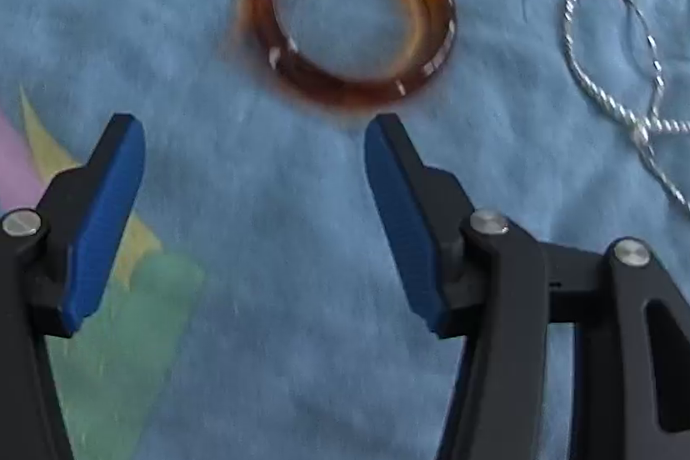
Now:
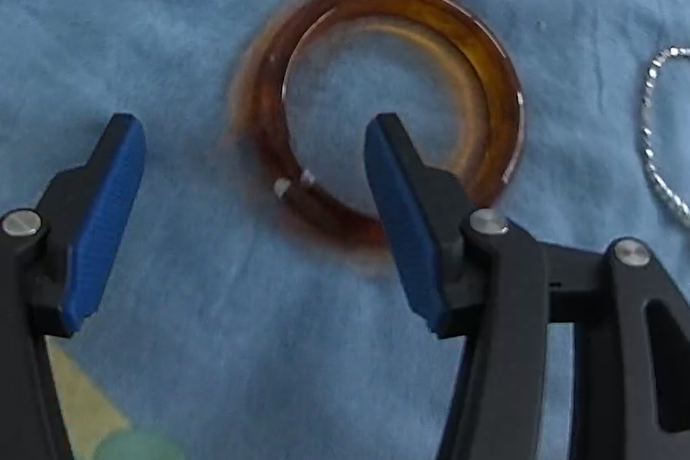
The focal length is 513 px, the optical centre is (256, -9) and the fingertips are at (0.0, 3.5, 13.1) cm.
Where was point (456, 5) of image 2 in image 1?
out of view
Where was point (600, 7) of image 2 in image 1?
out of view
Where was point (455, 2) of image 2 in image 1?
out of view
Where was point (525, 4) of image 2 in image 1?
out of view
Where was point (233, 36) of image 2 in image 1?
out of view
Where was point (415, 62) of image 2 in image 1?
out of view
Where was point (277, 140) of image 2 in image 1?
[270, 30]
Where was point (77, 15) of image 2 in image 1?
out of view
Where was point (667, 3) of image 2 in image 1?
out of view
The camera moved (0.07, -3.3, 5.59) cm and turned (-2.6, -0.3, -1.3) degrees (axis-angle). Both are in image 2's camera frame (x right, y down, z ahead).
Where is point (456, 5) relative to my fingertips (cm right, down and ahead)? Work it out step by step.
In image 1: out of view, so can't triangulate
Depth: about 14.1 cm
Right of the camera: about 5.8 cm
Down from the camera: about 0.4 cm
From the fingertips = (right, down, depth) - fingertips = (5.8, 0.4, 14.1) - (0.0, 3.5, 13.1) = (5.8, -3.1, 1.0) cm
Between the fingers? no
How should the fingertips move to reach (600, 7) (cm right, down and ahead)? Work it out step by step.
In image 1: out of view, so can't triangulate
Depth: about 15.3 cm
Right of the camera: about 12.3 cm
Down from the camera: about 0.6 cm
From the fingertips = (right, down, depth) - fingertips = (12.3, 0.6, 15.3) - (0.0, 3.5, 13.1) = (12.3, -2.9, 2.2) cm
Between the fingers? no
